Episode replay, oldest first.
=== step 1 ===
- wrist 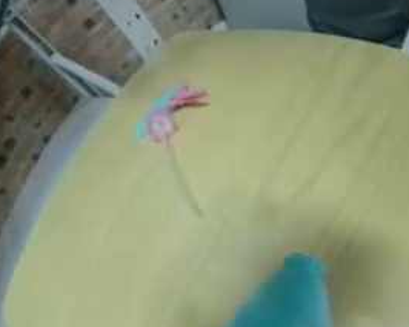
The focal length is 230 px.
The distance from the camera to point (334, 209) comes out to 16.1 cm.
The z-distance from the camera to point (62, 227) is 29.7 cm.
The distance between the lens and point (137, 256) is 21.2 cm.
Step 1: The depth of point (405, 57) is 22.5 cm.
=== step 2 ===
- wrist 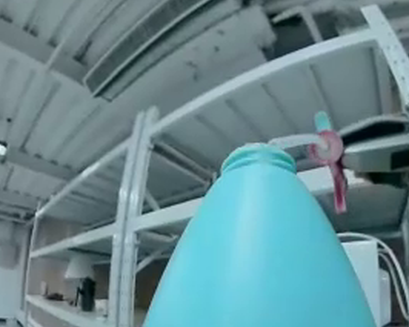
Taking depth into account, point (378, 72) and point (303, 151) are 53.8 cm apart.
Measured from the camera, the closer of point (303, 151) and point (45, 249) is point (303, 151).
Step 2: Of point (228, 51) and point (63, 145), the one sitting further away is point (63, 145).
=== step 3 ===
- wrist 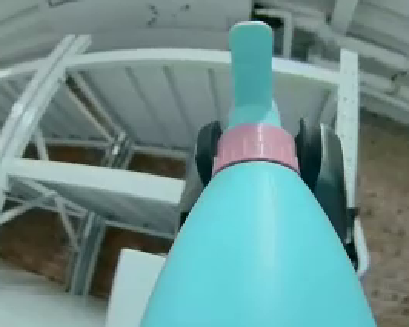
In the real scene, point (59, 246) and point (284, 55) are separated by 167.1 cm, point to point.
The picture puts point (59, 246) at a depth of 123.6 cm.
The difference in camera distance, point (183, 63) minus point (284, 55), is -55.0 cm.
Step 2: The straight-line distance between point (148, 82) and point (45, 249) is 151.9 cm.
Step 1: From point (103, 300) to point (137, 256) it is 6.1 cm.
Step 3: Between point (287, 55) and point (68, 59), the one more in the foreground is point (68, 59).
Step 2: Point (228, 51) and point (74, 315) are 171.7 cm apart.
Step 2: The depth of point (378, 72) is 64.2 cm.
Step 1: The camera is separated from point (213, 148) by 24.8 cm.
